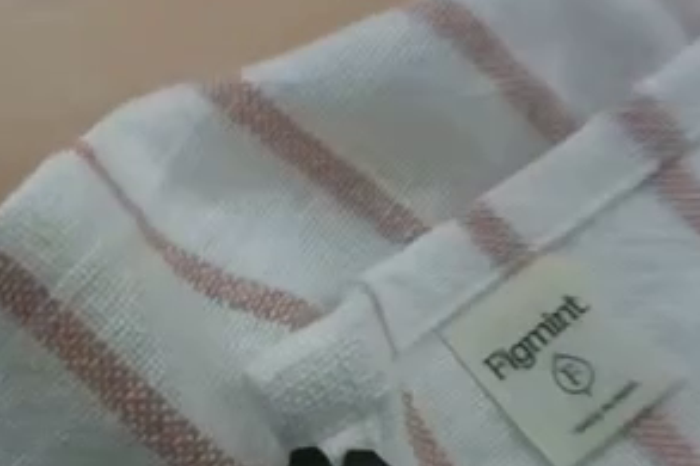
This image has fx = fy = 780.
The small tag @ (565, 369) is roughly 0.034 m across.
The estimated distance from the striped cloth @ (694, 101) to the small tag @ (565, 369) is 0.065 m.
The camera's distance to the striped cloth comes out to 0.157 m.
